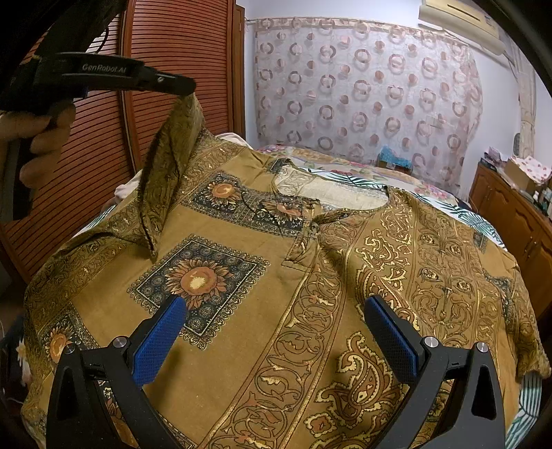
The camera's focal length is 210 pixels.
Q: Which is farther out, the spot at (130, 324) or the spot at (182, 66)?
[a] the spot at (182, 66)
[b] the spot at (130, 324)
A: a
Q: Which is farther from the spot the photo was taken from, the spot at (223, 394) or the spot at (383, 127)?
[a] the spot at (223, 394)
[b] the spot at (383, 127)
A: b
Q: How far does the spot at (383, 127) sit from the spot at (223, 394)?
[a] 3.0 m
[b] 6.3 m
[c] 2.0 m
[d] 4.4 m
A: c
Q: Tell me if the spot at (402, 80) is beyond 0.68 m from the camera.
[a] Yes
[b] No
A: a
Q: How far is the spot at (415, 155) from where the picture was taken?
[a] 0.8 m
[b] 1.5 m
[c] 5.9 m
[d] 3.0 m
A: b
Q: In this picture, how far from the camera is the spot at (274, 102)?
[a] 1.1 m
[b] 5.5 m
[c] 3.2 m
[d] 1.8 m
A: d
